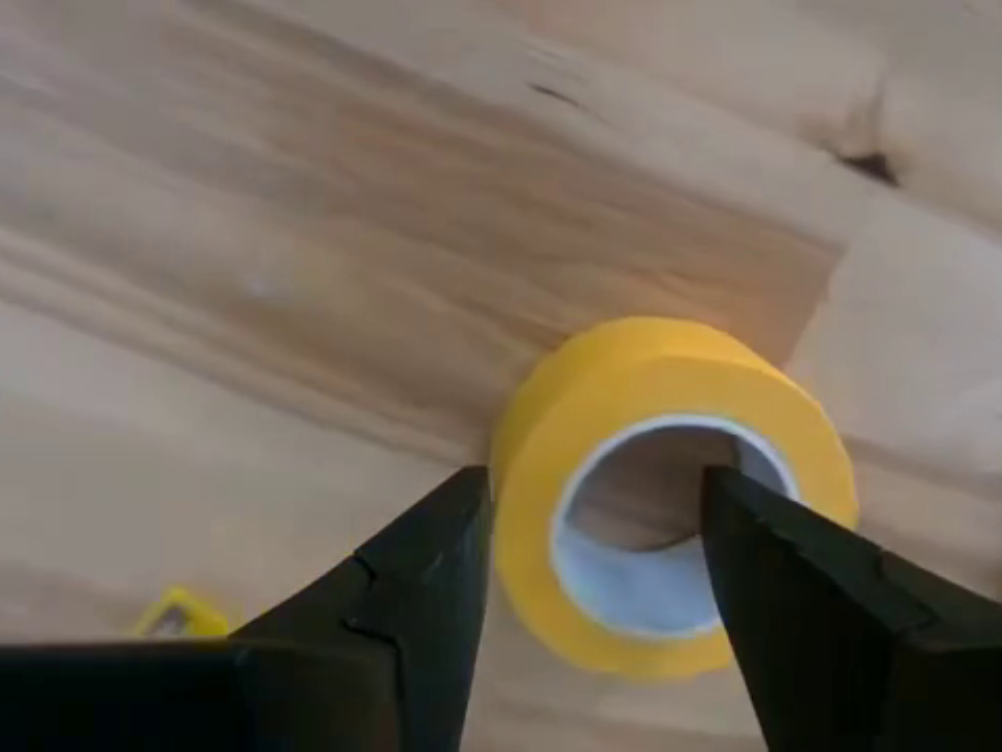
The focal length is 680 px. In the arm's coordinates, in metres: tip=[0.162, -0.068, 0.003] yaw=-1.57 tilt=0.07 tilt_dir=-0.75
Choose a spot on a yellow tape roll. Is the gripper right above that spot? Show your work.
Yellow tape roll: pixel (671, 498)
Spot straight below the gripper: (591, 437)
Gap right in the picture ≈ 0.016 m
Gap up in the picture ≈ -0.014 m
Picture right, in the arm's axes = (cos(yaw), sin(yaw)) = (cos(-1.57), sin(-1.57)) = (0.001, -1.000)
Picture up, in the arm's axes = (-sin(yaw), cos(yaw)) = (1.000, 0.001)
Move = gap right · picture right + gap up · picture up = 0.016 · (0.001, -1.000) + (-0.014) · (1.000, 0.001) = (-0.014, -0.016) m
Target = tip + move = (0.162, -0.068) + (-0.014, -0.016) = (0.148, -0.084) m
Distance to move = √((-0.014)² + (-0.016)²) = 0.021 m
Lined up (within 0.02 m)? 0.021 ≥ 0.02, so no
